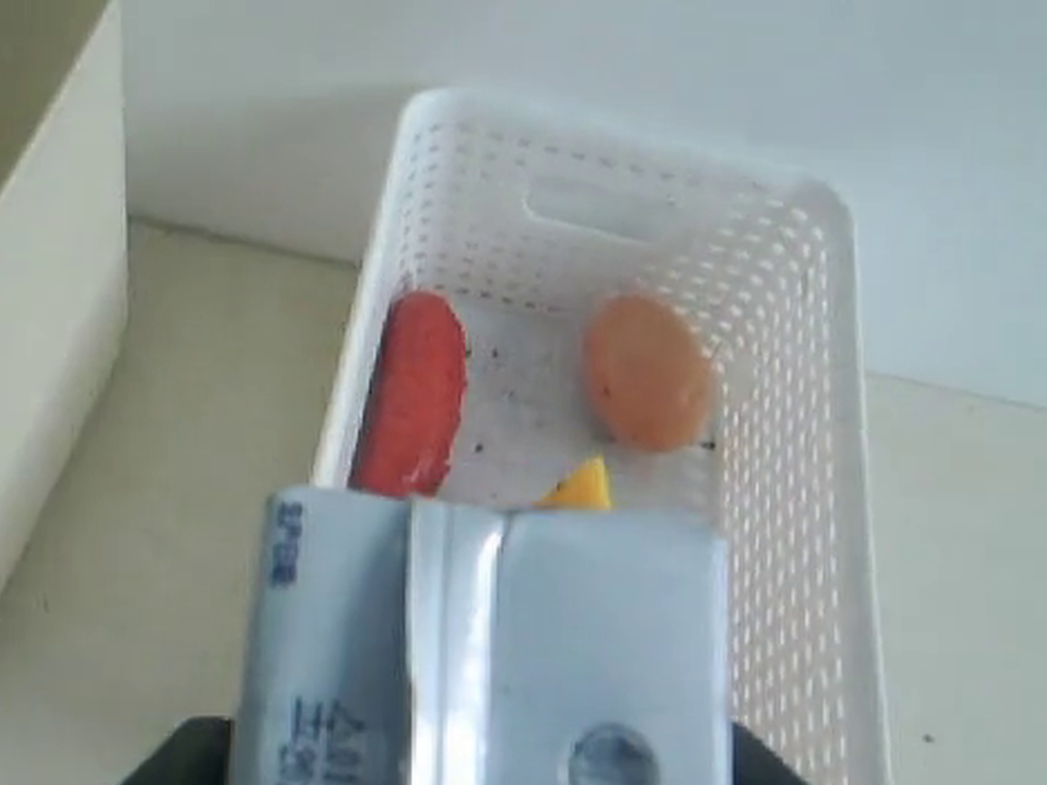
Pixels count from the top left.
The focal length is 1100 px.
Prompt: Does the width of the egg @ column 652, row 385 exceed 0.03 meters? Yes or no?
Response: yes

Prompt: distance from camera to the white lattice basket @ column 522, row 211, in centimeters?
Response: Depth: 37.4 centimeters.

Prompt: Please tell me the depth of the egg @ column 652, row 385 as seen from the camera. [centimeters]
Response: Around 37.2 centimeters.

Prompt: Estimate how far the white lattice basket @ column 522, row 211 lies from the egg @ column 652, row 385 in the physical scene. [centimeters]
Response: Roughly 7.4 centimeters.

